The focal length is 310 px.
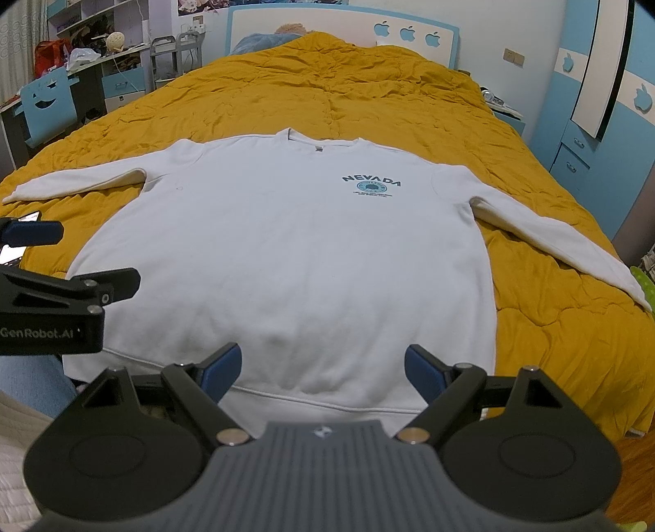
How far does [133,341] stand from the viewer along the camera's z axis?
26.3cm

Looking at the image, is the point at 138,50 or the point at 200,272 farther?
the point at 138,50

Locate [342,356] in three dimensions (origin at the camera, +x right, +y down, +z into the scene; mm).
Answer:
(14, 84, 278)

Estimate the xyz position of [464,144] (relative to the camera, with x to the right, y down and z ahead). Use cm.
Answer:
(38.0, -33.7, 74.5)

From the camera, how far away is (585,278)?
0.38 m

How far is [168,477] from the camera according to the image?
0.133 ft

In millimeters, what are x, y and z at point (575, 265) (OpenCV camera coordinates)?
(416, -5, 393)

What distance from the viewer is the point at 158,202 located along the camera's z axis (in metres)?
0.42

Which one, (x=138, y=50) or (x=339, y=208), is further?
(x=138, y=50)

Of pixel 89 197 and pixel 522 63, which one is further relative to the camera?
pixel 522 63

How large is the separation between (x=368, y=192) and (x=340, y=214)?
0.296ft

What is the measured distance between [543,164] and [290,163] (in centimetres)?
222.7

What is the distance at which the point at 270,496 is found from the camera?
4.0 centimetres

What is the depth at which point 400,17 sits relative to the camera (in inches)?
60.85

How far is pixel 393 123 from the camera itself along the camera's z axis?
0.78m

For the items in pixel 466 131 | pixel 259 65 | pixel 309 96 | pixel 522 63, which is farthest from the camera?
pixel 522 63

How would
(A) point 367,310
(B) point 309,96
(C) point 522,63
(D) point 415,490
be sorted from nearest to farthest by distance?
(D) point 415,490 → (A) point 367,310 → (B) point 309,96 → (C) point 522,63

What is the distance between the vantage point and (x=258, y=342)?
0.27m

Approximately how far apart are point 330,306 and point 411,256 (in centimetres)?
12.7

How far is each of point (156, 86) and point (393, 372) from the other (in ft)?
7.49

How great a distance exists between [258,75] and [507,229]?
4.302 feet

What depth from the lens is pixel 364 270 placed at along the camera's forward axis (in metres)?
0.34

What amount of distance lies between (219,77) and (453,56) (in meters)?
1.58
